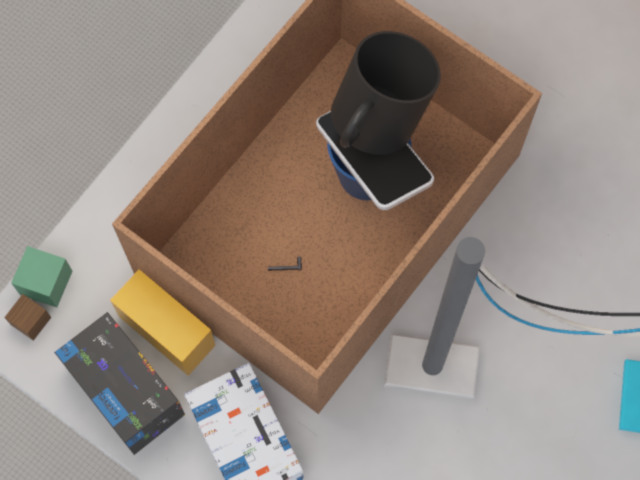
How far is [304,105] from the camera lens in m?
1.567

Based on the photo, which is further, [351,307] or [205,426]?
[351,307]

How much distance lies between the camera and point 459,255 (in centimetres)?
107.9

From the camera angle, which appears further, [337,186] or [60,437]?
[60,437]

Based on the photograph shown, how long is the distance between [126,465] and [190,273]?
223 mm

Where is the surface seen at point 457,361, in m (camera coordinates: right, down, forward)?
(0.149, 0.132, 1.456)

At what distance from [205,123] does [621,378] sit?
0.529m

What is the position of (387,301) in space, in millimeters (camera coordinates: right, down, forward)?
(69, 63, 1368)

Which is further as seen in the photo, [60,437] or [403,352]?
[60,437]

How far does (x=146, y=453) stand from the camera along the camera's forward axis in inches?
56.70

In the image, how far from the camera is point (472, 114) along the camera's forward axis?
1527mm

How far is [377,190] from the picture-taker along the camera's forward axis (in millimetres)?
1396

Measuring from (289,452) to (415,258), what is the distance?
0.780 feet

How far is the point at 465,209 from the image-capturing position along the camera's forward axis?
4.722ft

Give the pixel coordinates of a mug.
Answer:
[393,77]

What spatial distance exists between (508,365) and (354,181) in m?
0.263

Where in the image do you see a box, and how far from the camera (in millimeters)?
(120, 383), 1390 millimeters

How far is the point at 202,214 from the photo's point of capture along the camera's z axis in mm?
1524

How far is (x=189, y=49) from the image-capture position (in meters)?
2.612
